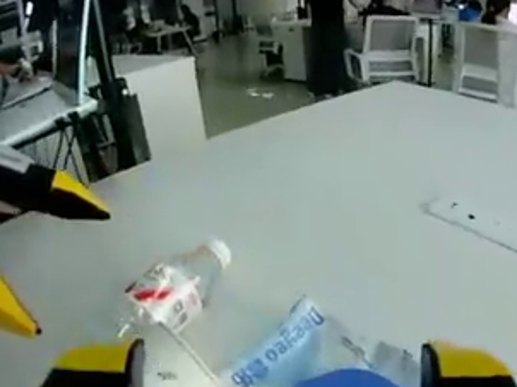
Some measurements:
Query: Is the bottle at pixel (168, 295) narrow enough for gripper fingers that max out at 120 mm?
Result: yes
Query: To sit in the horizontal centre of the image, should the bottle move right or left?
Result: right
